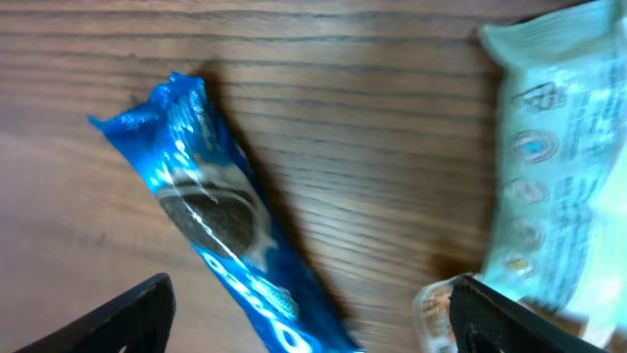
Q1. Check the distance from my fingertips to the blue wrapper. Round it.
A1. roughly 9 cm

